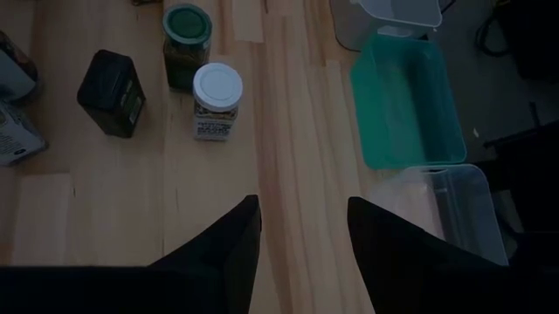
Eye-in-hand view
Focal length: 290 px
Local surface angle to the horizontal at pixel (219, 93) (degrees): 5
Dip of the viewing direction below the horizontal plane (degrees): 67
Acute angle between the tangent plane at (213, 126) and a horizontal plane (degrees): 89
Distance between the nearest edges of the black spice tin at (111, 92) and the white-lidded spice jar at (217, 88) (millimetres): 57
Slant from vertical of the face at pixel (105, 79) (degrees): 88
